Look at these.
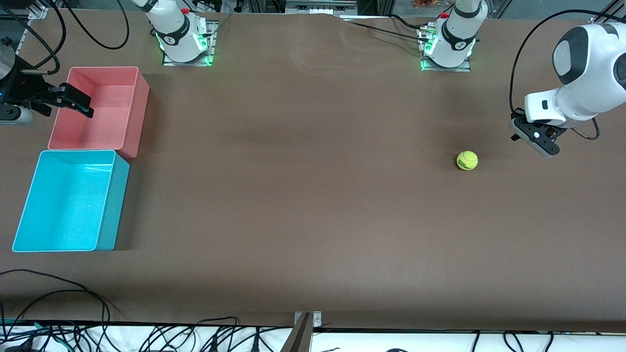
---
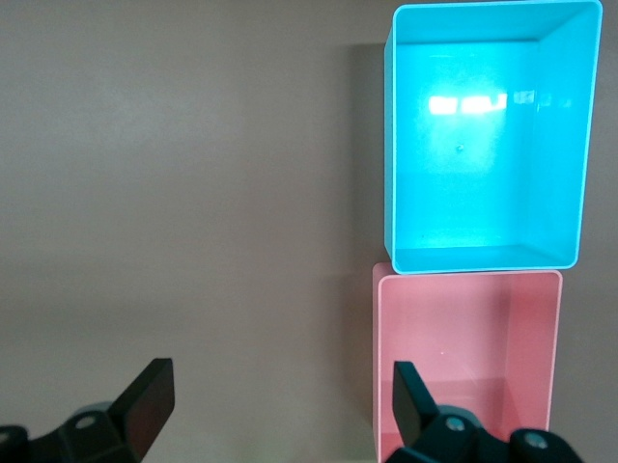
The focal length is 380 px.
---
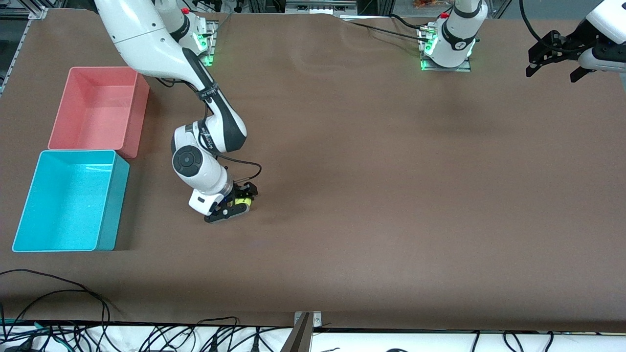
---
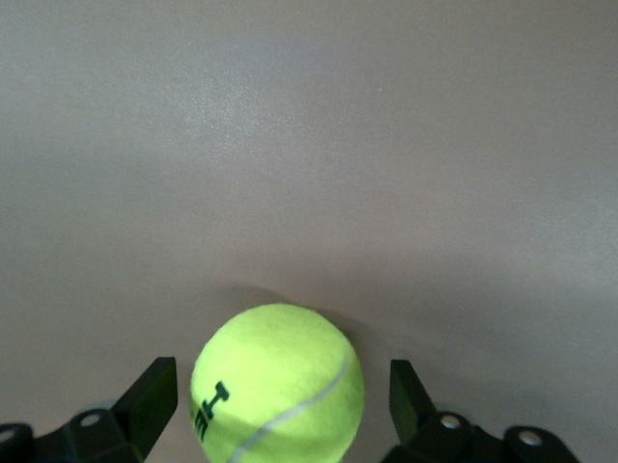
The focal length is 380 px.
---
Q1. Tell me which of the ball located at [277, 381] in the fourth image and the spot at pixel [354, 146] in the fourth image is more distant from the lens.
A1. spot at pixel [354, 146] in the fourth image

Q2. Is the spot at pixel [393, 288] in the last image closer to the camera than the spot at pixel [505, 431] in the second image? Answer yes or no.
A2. Yes

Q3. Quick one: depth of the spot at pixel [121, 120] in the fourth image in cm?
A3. 17

